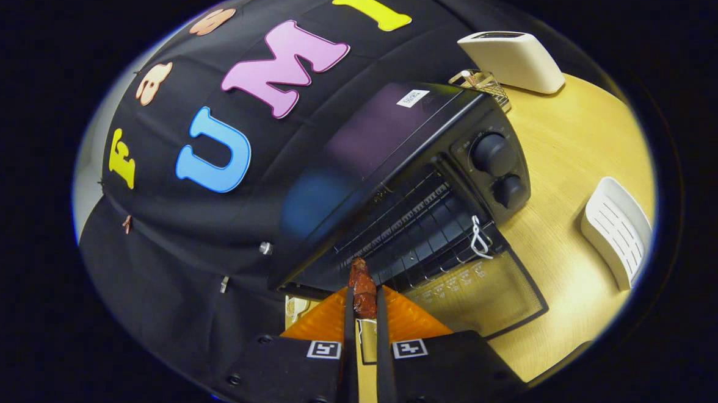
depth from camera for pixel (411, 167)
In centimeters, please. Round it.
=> About 13 centimeters.
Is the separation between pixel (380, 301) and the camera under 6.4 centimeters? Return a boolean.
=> False
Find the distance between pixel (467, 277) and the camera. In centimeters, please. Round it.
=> Around 22 centimeters.
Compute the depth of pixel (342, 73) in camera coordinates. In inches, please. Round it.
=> Estimated at 19 inches.
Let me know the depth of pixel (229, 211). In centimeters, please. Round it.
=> Approximately 71 centimeters.
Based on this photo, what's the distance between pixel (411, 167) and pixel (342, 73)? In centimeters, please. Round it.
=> I'd say 56 centimeters.
